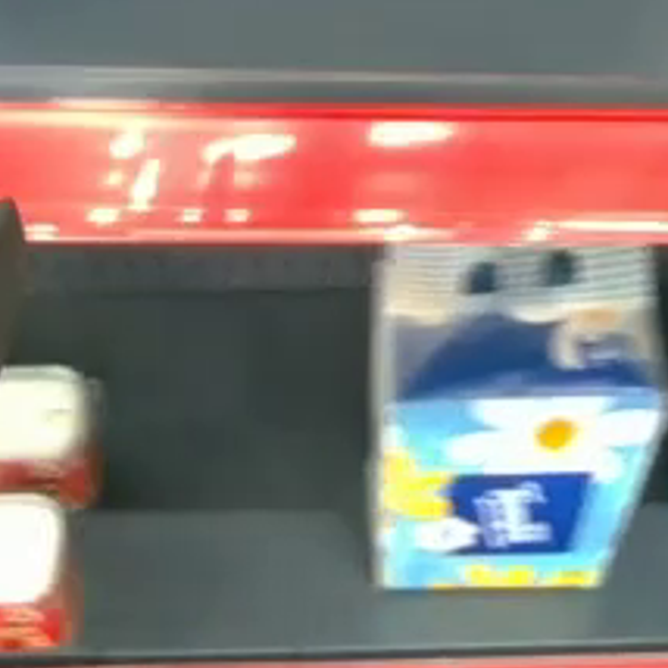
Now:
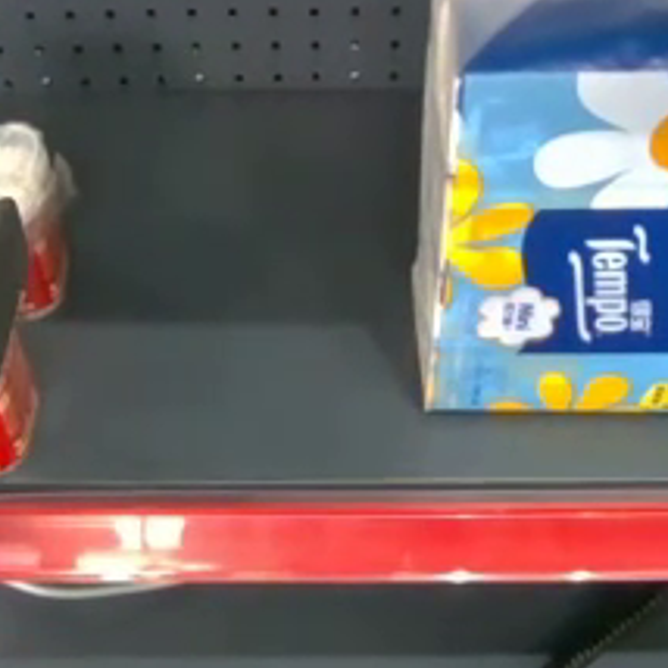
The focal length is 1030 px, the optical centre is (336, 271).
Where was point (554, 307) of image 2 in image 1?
[473, 528]
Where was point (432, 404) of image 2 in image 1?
[383, 584]
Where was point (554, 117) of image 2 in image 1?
[462, 423]
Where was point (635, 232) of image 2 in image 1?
[530, 485]
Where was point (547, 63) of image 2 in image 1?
[457, 390]
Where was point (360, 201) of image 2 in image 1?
[331, 397]
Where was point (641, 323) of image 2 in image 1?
[541, 535]
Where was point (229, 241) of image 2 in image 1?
[226, 436]
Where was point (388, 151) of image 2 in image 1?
[354, 349]
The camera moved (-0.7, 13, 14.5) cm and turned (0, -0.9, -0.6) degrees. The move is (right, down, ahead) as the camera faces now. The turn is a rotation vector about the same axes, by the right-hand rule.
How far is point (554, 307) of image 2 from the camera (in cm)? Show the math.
In image 1: (473, 528)
Lens distortion: small
With the camera's turn undone = (473, 528) rotated by (0, 0.9, 0.6) degrees = (487, 530)
Disparity in y = 530 - 307 = 223 px
Pixels from centre = 530 - 271 = 259 px
Depth = (focal length · move down - pixels from centre · move ahead) / disparity = (1030 · 13 - 259 · 14.5) / 223 = (13390 - 3755.5) / 223 = 9634.5 / 223 = 43.2 cm
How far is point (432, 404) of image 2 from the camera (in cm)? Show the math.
In image 1: (383, 584)
Lens distortion: small
With the camera's turn undone = (383, 584) rotated by (0, 0.9, 0.6) degrees = (396, 585)
Disparity in y = 585 - 404 = 181 px
Pixels from centre = 585 - 271 = 314 px
Depth = (focal length · move down - pixels from centre · move ahead) / disparity = (1030 · 13 - 314 · 14.5) / 181 = (13390 - 4553) / 181 = 8837 / 181 = 48.8 cm
